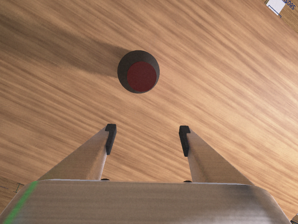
Checking: how far is the bottle at (138, 72) from my camera right now? Reply in plain English.
Answer:
Looking through the camera, the bottle at (138, 72) is about 0.170 m away.
Please tell me whether pixel (285, 93) or pixel (16, 83) is farther from the camera. Reply in plain English.
Answer:
Out of pixel (285, 93) and pixel (16, 83), the one further from the camera is pixel (285, 93).
Can you tell if pixel (31, 71) is more than 0.2 m away from the camera?
Answer:
yes
How far away does pixel (263, 9) sit from the point where this was shot? Reply in plain English.
Answer:
The estimated depth of pixel (263, 9) from the camera is 0.326 m.
Quick one: depth of pixel (147, 37)? Reply in plain English.
Answer:
The camera sees pixel (147, 37) at a depth of 0.317 m.
Calculate the distance from the bottle at (138, 72) to pixel (263, 9). Reply in plain English.
Answer:
Going straight from the bottle at (138, 72) to pixel (263, 9) covers 0.317 m.
depth from camera for pixel (114, 74)
Reply in plain English.
Answer:
Pixel (114, 74) is at a depth of 0.330 m.
Estimate the distance between the camera and pixel (294, 191). Reply in plain English.
Answer:
Pixel (294, 191) lies at roughly 0.486 m from the camera.
